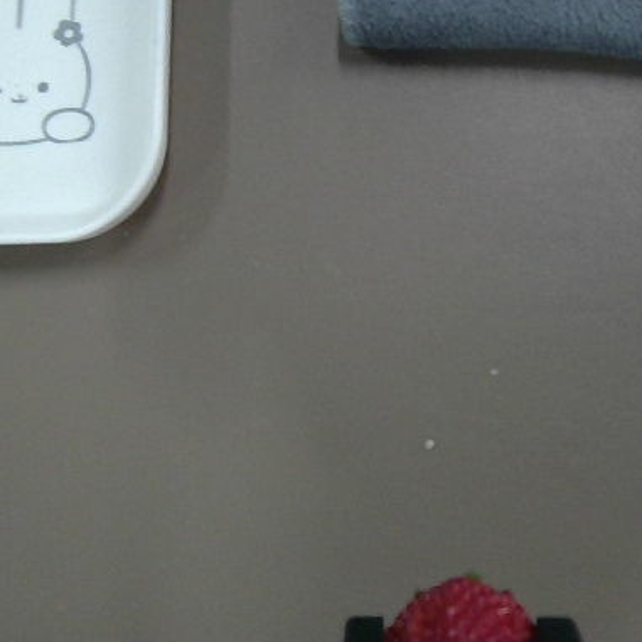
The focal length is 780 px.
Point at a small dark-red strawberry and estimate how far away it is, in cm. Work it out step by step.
Location: (460, 609)
Opposite edges: (405, 609), (523, 609)
Apparent size = 523 - 405 = 118 px
Actual size: about 2.3 cm
Distance = focal length * actual size / apparent size = 780 * 2.3 / 118 = 15.2 cm
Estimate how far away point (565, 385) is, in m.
0.23
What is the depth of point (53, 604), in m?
0.24
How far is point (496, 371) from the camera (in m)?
0.23
